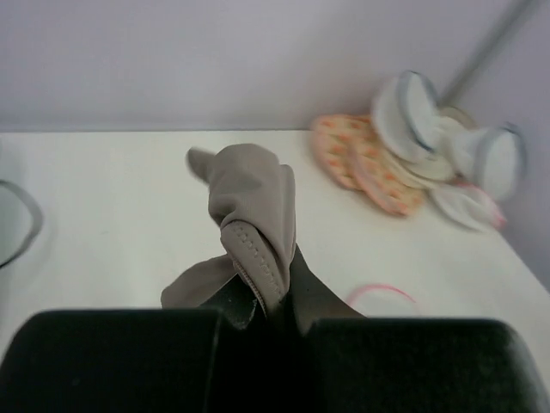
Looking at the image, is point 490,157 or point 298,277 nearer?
point 298,277

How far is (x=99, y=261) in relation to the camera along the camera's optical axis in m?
0.437

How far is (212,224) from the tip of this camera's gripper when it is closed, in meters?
0.392

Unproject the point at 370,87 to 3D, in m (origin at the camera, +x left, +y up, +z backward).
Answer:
(-0.198, 0.263, -0.731)

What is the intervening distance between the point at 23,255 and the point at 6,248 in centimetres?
2.2

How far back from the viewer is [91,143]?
552mm

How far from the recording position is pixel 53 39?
1.434 feet

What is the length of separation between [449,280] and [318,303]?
0.606m

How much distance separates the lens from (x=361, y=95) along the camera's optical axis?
743mm

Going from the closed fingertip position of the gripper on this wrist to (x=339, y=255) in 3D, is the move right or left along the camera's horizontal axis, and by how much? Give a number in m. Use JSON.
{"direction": "right", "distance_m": 0.102}

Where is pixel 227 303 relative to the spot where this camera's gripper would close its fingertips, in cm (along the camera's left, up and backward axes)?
(1.2, -0.6, 6.4)

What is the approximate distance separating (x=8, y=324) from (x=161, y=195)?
249mm

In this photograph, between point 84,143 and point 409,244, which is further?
point 409,244

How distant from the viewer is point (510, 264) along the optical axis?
685 millimetres

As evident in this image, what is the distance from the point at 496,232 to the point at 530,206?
0.100 meters

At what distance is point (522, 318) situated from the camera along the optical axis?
603 millimetres

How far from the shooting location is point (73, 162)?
520 mm

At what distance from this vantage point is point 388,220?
0.652 metres

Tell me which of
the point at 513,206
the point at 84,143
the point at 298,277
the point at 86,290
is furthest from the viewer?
the point at 513,206

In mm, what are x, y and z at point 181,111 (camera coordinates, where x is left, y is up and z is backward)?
(175, 173, -600)

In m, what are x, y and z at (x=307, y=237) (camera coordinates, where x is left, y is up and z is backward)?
(-0.046, -0.048, -0.567)

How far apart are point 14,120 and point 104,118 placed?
0.123 metres

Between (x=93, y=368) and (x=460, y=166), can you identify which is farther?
(x=460, y=166)

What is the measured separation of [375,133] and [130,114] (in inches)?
19.32

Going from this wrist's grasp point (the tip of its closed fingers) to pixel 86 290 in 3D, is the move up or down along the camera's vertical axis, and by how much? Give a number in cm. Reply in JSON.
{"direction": "down", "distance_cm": 8.2}

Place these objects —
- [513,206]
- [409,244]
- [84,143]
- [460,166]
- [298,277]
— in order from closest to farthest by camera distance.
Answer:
[298,277] → [84,143] → [409,244] → [460,166] → [513,206]

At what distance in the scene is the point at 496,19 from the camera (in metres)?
0.705
